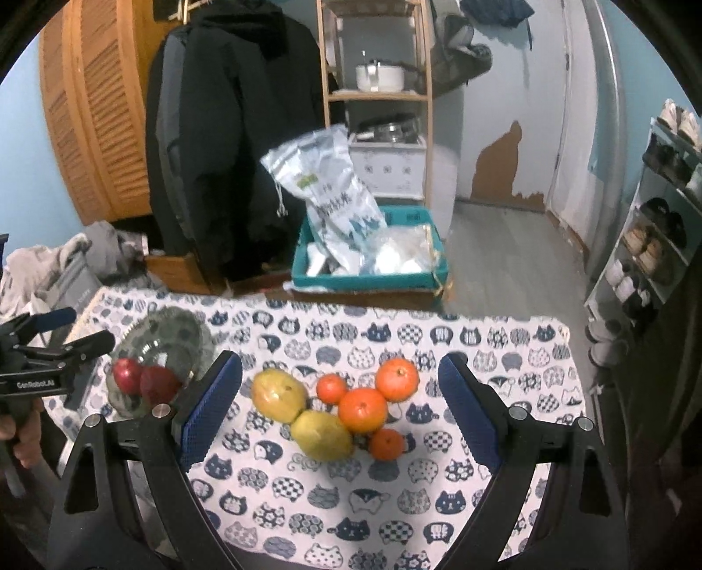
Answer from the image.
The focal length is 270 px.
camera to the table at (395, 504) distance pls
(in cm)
24.4 centimeters
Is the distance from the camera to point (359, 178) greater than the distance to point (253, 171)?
yes
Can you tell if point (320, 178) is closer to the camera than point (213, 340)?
no
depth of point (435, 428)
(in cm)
32.4 centimeters
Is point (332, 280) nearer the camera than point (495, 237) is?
yes
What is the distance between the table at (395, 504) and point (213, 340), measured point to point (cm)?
40.4 centimeters
